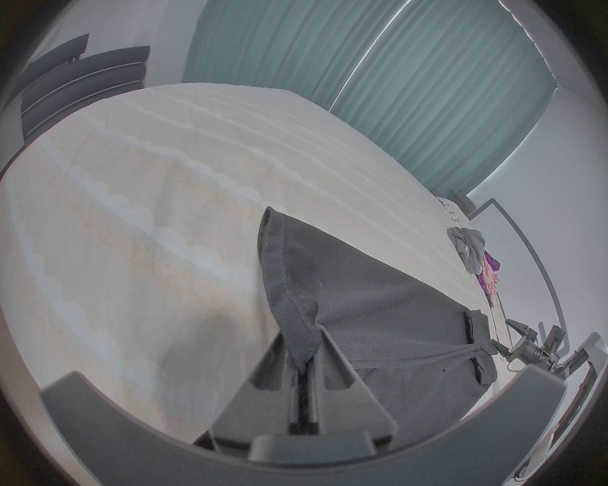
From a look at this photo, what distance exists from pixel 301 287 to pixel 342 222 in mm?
110

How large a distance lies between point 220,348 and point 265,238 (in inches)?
3.17

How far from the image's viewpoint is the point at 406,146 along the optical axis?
122.0 centimetres

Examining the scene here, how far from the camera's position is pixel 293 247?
131 mm

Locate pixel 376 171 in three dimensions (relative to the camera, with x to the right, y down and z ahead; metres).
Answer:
(0.217, -0.218, 0.444)

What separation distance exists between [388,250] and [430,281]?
0.117 m

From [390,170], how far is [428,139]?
111.7cm

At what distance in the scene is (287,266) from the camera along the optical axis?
0.117 m

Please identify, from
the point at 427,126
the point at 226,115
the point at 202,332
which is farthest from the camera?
the point at 427,126

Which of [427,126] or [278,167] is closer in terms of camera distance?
[278,167]

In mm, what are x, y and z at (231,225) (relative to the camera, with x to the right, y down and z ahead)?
(-55, -14, 120)

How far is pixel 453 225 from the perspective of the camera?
0.857m

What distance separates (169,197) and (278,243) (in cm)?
9.4

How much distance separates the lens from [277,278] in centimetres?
10.6

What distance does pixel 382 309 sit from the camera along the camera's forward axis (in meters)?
0.144

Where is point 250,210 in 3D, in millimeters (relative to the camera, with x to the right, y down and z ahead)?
(-46, -29, 138)

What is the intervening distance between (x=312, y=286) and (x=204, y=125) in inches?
9.98

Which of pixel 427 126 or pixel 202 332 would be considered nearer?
pixel 202 332

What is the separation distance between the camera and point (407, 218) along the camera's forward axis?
0.342 metres

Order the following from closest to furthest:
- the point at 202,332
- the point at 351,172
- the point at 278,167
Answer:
the point at 202,332, the point at 278,167, the point at 351,172

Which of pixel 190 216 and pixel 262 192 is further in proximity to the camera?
pixel 262 192

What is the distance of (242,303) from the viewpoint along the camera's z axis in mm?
94

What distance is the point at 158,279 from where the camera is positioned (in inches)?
2.90
